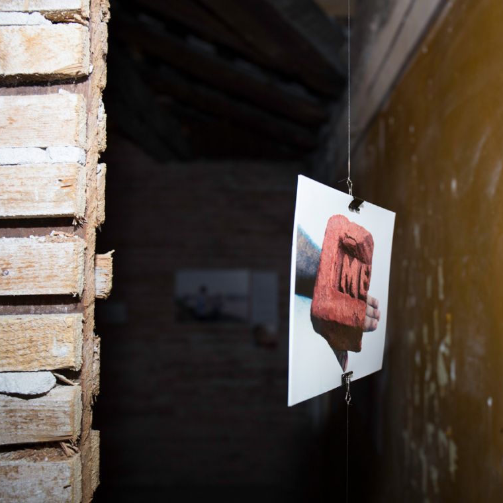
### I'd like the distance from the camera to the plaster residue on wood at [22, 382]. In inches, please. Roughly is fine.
20 inches

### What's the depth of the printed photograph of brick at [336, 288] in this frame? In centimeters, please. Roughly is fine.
57 centimeters

